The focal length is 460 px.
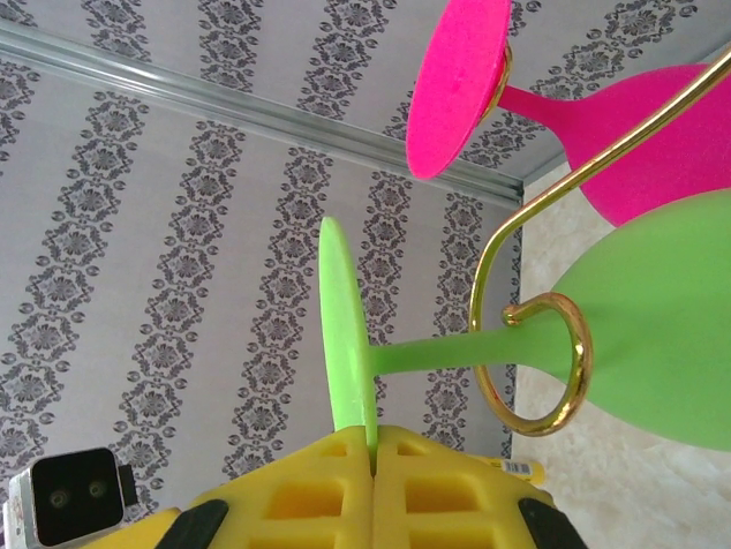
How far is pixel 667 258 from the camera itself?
114mm

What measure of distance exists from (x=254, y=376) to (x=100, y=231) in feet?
0.896

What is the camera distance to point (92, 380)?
54.4cm

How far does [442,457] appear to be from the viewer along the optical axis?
0.075 meters

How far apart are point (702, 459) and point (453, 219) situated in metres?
0.474

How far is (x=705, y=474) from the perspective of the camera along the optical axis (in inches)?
14.66

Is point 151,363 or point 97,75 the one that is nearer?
point 151,363

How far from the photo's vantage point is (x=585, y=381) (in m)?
0.098

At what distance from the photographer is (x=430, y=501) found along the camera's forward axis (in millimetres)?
71

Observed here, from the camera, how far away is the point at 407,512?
0.199 feet

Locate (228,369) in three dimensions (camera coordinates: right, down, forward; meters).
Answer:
(-0.180, 0.125, 0.596)

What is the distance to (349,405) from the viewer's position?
4.96 inches

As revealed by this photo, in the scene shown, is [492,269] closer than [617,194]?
No

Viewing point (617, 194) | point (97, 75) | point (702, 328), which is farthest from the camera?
point (97, 75)

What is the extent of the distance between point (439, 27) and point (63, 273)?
56.0 cm

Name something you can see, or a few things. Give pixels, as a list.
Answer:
- gold ring (540, 365)
- green wine glass (345, 332)

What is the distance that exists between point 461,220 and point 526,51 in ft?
0.972

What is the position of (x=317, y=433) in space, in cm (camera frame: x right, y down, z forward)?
(-6.5, 21.5, 61.3)
